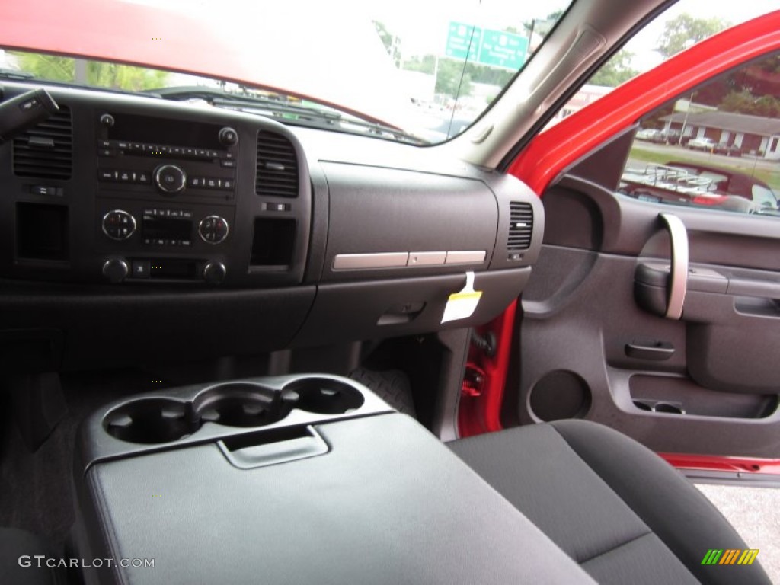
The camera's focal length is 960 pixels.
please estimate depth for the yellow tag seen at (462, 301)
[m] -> 1.851 meters
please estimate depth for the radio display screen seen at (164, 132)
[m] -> 1.362 meters
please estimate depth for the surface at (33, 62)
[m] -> 1.443 meters
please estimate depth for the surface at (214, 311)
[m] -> 1.505 meters
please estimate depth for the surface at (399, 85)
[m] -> 1.790 meters
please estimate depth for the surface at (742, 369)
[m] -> 2.069 meters
